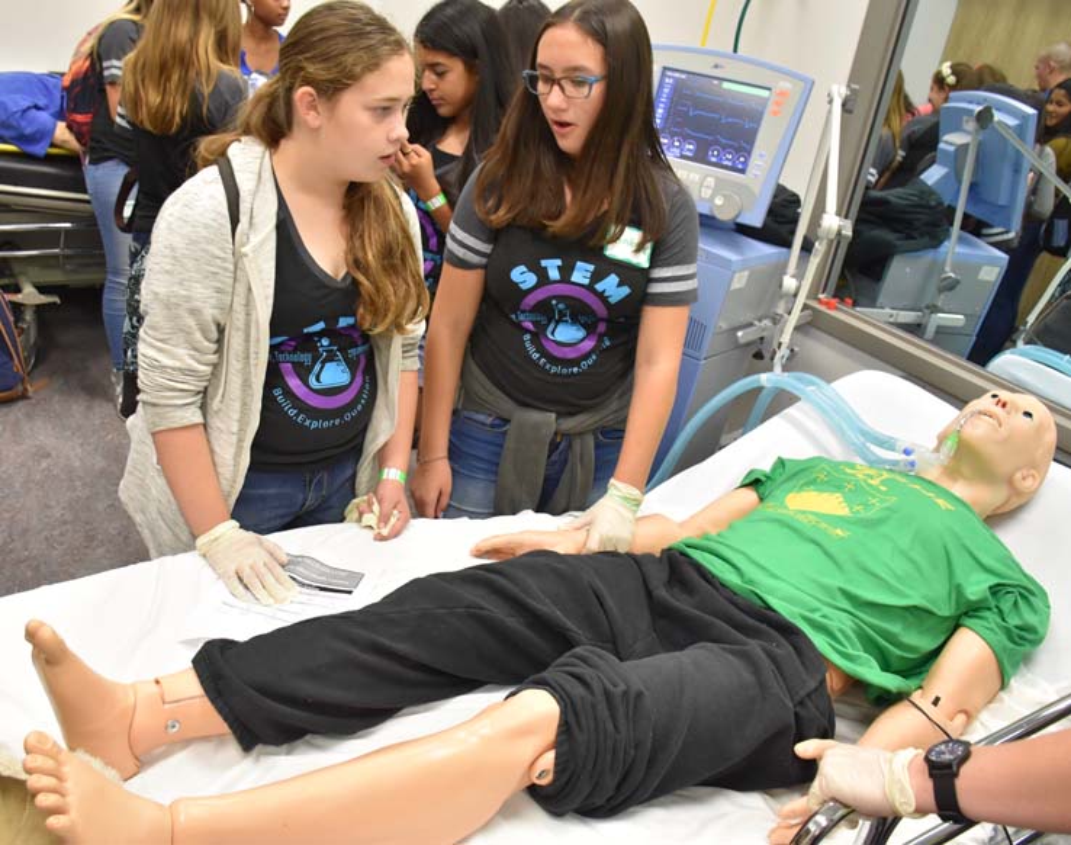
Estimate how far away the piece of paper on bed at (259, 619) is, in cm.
131.6
